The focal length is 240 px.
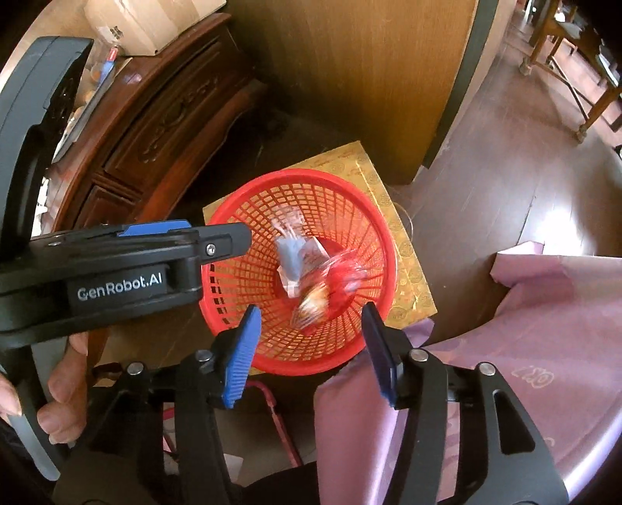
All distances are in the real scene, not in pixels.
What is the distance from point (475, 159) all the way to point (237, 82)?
0.671 m

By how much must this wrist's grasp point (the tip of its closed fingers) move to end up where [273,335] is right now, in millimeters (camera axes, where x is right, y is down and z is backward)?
(-51, 75, -160)

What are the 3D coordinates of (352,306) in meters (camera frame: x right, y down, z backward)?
(0.055, 0.081, -0.322)

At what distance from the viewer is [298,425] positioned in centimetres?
51.8

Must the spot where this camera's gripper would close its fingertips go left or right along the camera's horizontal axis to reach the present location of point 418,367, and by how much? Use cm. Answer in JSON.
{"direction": "right", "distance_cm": 3.4}

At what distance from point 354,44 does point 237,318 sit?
448 millimetres

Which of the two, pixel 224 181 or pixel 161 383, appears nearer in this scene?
pixel 161 383

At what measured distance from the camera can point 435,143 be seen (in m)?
0.380

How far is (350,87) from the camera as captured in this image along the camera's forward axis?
0.395 m

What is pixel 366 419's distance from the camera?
7.63 inches

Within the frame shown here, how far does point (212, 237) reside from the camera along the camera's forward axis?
0.357 ft

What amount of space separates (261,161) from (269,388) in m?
0.642

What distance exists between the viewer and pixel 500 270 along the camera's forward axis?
459mm

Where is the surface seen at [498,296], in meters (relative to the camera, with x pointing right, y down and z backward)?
(0.488, 0.126, -0.478)

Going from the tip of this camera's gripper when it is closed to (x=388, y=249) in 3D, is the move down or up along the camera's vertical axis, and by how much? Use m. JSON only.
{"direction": "up", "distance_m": 0.036}

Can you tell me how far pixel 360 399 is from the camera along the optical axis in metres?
0.245

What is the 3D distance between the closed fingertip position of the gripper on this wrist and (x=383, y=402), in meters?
0.168

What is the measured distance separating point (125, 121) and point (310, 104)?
448 millimetres

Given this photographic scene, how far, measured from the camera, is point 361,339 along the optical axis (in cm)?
20.8

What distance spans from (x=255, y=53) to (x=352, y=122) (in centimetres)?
31.0

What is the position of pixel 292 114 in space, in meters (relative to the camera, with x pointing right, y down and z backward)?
(-0.063, -0.418, -0.665)

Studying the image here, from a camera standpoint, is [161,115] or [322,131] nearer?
[161,115]

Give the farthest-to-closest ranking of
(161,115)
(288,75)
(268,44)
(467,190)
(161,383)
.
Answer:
1. (467,190)
2. (288,75)
3. (268,44)
4. (161,115)
5. (161,383)

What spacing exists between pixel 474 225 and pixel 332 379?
0.510m

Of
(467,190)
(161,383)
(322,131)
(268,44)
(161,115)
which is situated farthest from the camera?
(322,131)

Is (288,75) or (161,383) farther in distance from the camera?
(288,75)

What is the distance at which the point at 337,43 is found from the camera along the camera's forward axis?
295 millimetres
